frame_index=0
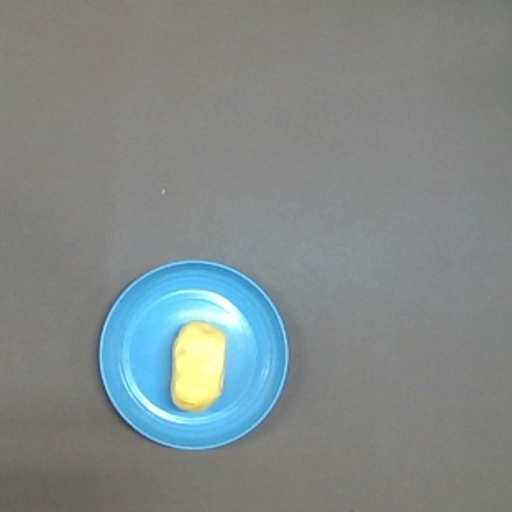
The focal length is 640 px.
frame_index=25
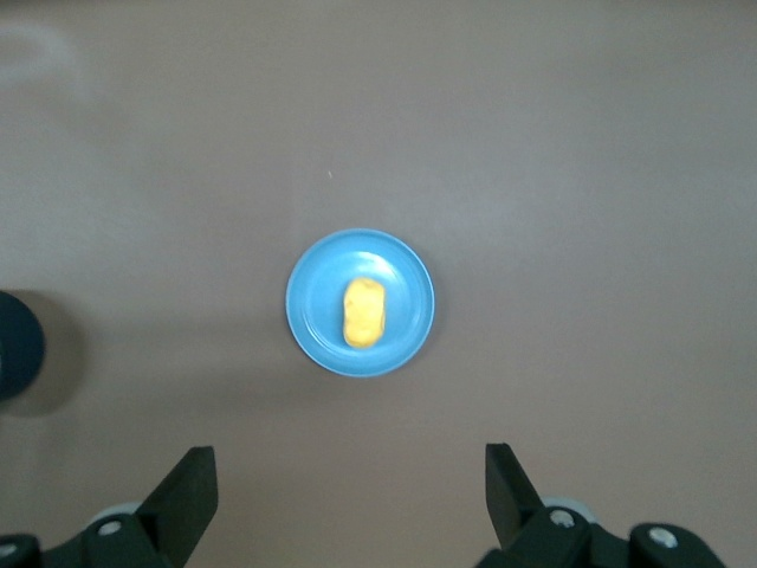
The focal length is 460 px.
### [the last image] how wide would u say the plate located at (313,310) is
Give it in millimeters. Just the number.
198

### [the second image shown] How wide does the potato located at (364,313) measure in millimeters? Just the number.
53

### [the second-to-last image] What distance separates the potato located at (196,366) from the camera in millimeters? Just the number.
635

